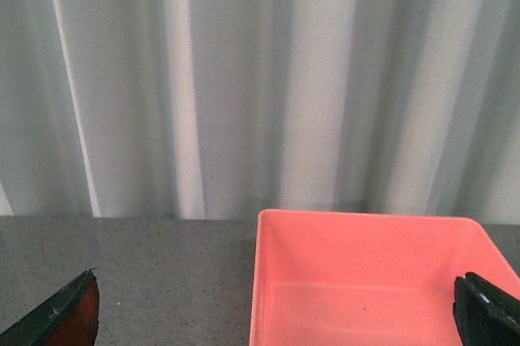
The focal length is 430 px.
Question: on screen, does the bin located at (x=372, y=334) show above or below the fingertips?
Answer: below

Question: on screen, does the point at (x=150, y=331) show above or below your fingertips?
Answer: below

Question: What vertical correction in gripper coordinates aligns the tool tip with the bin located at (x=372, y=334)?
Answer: down: 30.2 cm

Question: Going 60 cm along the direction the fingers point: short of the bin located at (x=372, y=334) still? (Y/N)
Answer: N

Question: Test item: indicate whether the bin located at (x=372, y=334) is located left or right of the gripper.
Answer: right

